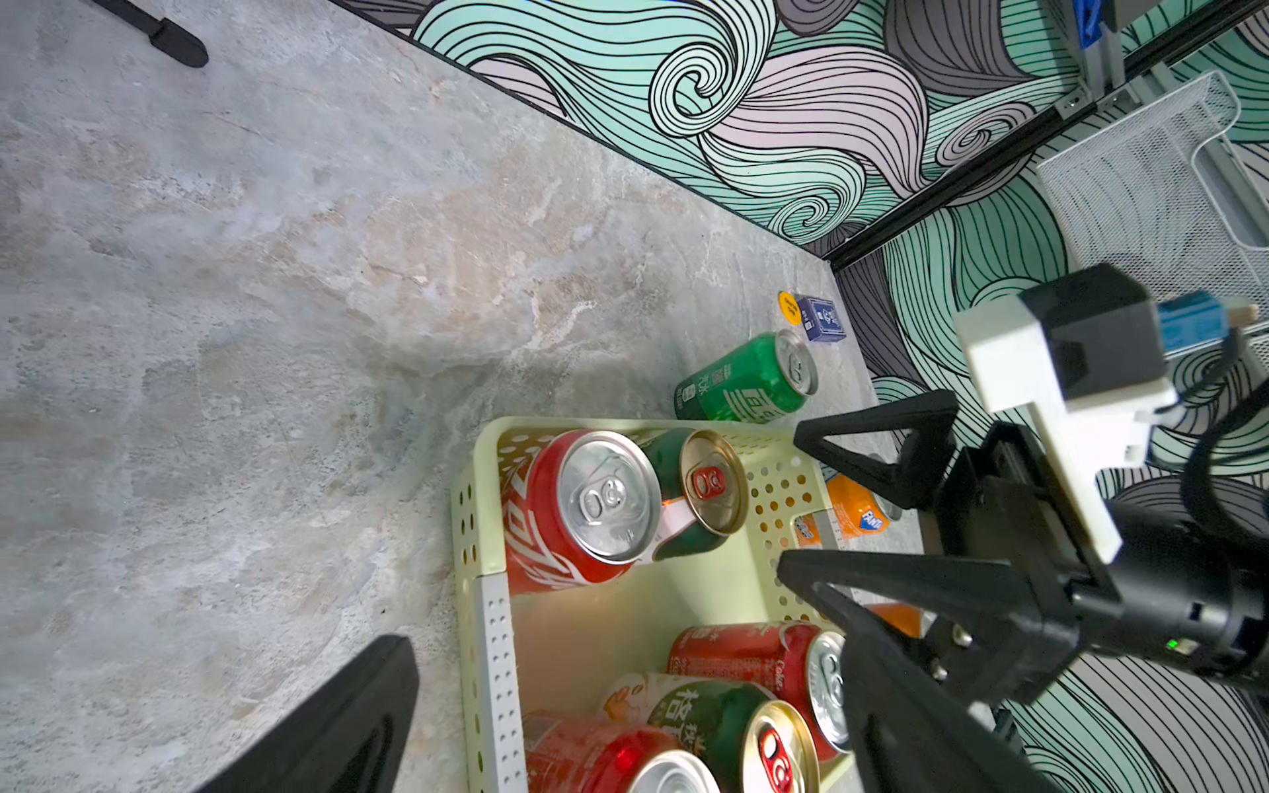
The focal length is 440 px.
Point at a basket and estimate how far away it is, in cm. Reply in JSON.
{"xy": [544, 648], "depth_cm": 26.5}
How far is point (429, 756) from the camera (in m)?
0.216
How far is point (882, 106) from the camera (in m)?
0.575
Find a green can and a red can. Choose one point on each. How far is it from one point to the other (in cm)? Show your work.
Green can: pixel (764, 378), depth ≈ 34.2 cm
Red can: pixel (786, 656), depth ≈ 24.2 cm
Gap across the image ≈ 14.9 cm
Depth gap = 34.2 - 24.2 = 10.0 cm
Straight-line distance = √(gap across the image² + depth gap²) = √(14.9² + 10.0²) = 17.9 cm
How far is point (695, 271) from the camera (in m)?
0.524
